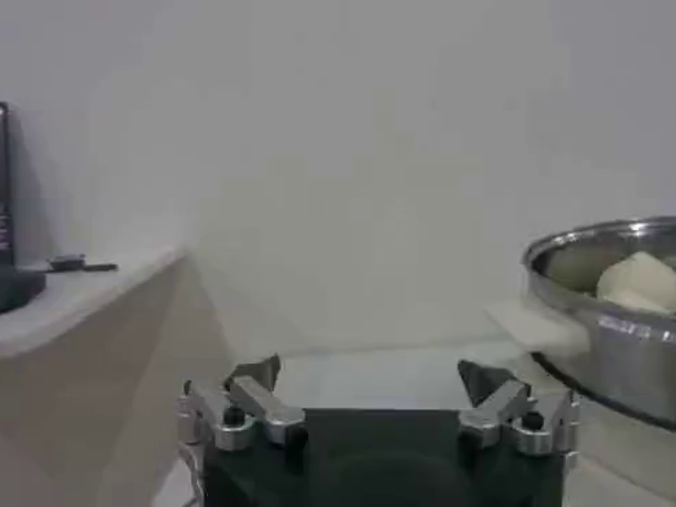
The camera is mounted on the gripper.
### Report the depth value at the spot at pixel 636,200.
approx. 646mm

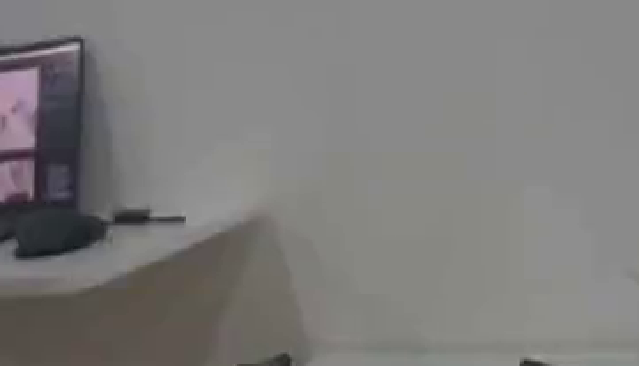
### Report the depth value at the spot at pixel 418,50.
approx. 721mm

